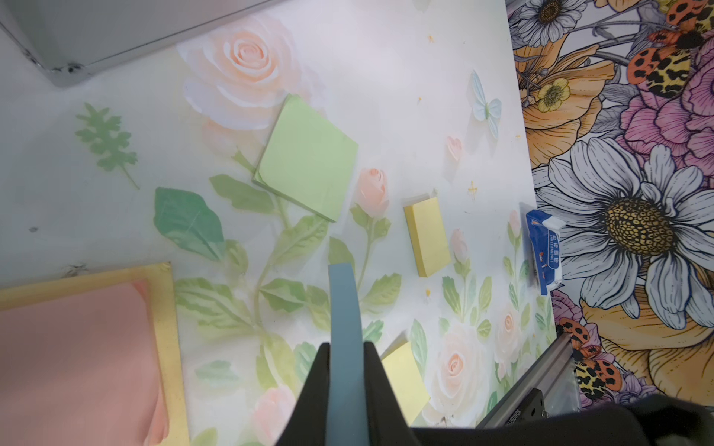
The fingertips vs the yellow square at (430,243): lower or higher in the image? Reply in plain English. In the image, the fingertips appear lower than the yellow square at (430,243).
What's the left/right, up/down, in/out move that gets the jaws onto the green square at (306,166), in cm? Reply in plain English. To get to the green square at (306,166): 3.7 cm to the left, 2.7 cm up and 14.7 cm forward.
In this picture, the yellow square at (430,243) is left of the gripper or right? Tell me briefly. right
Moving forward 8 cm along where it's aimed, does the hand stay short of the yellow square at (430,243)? Yes.
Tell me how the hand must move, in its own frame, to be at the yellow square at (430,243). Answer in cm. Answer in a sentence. The fingertips will meet the yellow square at (430,243) after a gripper-frame move of 9.3 cm to the right, 7.0 cm down and 18.2 cm forward.
